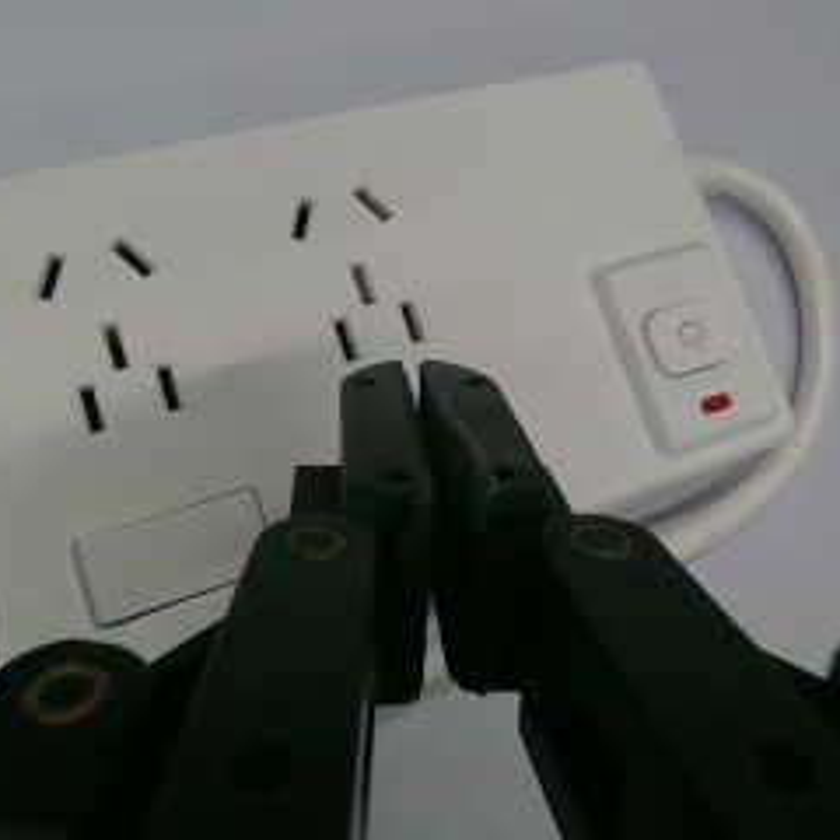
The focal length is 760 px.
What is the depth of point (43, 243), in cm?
12.6
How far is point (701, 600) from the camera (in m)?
0.066
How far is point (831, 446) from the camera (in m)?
0.176
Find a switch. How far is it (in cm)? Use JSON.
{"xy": [691, 330], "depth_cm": 14.3}
